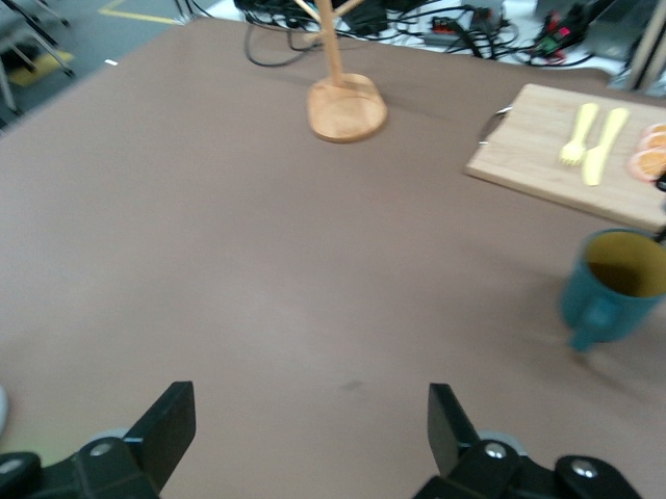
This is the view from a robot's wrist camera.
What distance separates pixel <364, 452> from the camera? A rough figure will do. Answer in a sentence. The camera sees pixel <364, 452> at a depth of 0.40 meters.
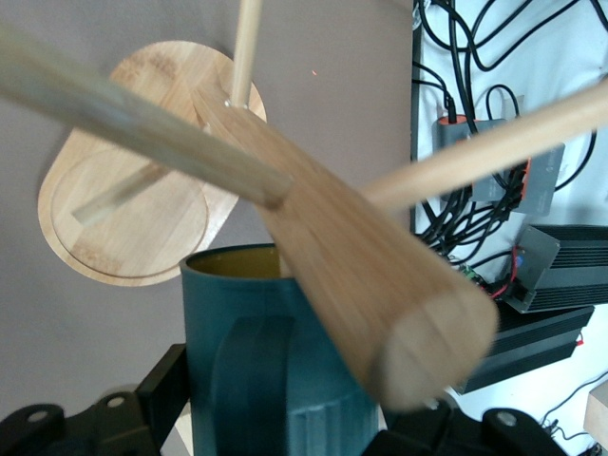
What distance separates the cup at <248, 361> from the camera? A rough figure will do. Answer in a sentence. The camera sees the cup at <248, 361> at a depth of 0.09 meters.
